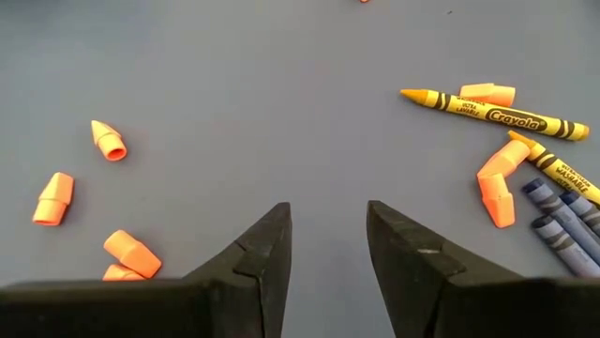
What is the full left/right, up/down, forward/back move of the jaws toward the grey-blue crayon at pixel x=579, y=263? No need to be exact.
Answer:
11 cm right, 3 cm down and 1 cm forward, relative to the hand.
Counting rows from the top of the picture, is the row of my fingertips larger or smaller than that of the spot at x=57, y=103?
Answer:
The row number is larger for the fingertips.
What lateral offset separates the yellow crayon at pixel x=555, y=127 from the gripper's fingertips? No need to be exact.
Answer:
For the yellow crayon at pixel x=555, y=127: 12 cm right.
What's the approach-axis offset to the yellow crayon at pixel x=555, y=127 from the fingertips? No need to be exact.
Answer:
It's 5 cm.
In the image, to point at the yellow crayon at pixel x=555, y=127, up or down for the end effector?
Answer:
Go up.
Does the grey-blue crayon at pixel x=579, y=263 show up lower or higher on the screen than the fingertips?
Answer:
The grey-blue crayon at pixel x=579, y=263 is lower in the camera image.
